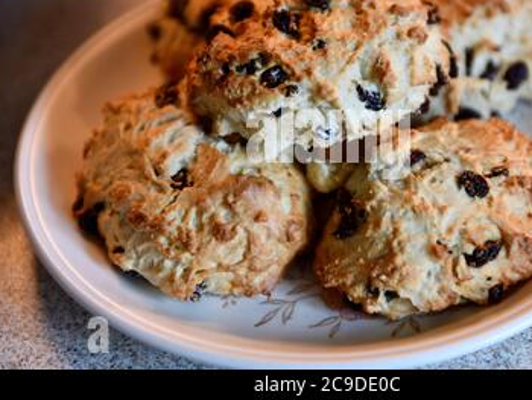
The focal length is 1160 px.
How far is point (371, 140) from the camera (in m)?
0.39
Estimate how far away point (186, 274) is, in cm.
37.4
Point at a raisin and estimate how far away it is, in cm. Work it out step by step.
Position in the image: (348, 216)
Opposite edges: (347, 192), (348, 236)
Apparent size = sqrt((348 - 347)^2 + (236 - 192)^2) = 44 px
True size: about 1.4 cm
Depth = focal length * true size / apparent size = 1160 * 1.4 / 44 = 36.9 cm
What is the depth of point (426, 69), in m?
0.38
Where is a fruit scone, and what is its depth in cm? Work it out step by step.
Position in the image: (319, 60)
Opposite edges: (189, 84), (438, 32)
Apparent size = sqrt((438 - 189)^2 + (84 - 32)^2) = 254 px
True size: about 8.3 cm
Depth = focal length * true size / apparent size = 1160 * 8.3 / 254 = 37.9 cm
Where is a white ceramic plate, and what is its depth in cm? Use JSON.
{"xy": [298, 304], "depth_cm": 39.2}
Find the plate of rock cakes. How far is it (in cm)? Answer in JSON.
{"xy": [330, 165], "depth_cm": 39.1}
